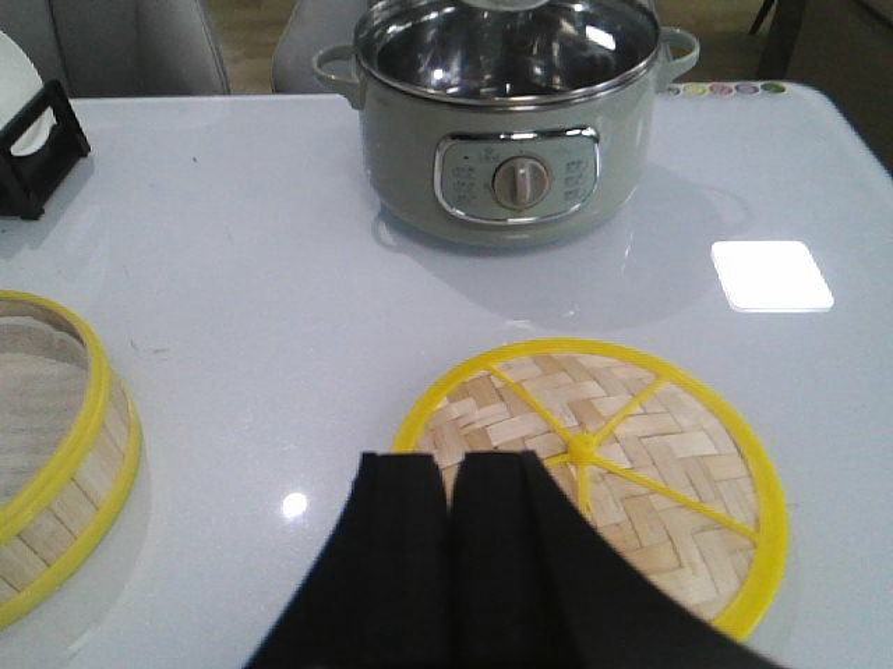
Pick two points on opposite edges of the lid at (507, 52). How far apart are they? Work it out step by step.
True size ≈ 22.2 cm
Edges: (357, 52), (655, 52)
Size in pixels = 655 − 357 = 298 px
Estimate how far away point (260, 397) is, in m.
0.47
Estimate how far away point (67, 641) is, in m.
0.36
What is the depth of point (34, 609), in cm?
37.2
